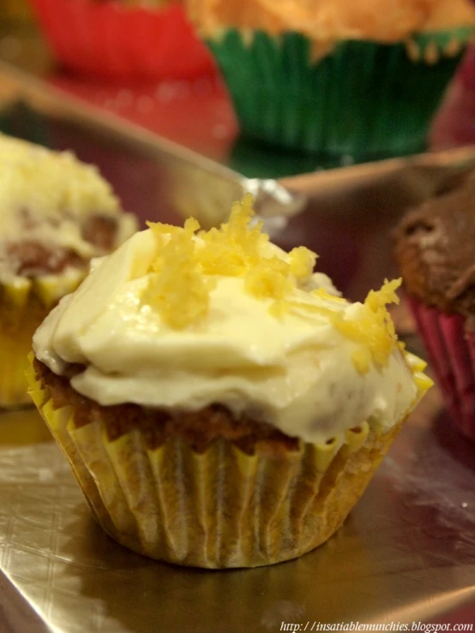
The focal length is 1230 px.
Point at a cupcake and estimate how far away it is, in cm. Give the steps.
Pixel: (221, 395)
Edges: (36, 347), (393, 436)
Apparent size = √((393 - 36)² + (436 - 347)²) = 368 px
Physical size ≈ 6.2 cm
Distance from the camera = focal length · physical size / apparent size = 1230 · 6.2 / 368 = 20.7 cm
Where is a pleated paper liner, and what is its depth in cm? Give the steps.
Pixel: (213, 488)
Edges: (75, 473), (352, 504)
Apparent size = √((352 - 75)² + (504 - 473)²) = 279 px
Physical size ≈ 5.0 cm
Distance from the camera = focal length · physical size / apparent size = 1230 · 5.0 / 279 = 22.0 cm
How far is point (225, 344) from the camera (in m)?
0.20
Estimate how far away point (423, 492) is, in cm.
25.0
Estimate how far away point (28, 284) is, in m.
0.27
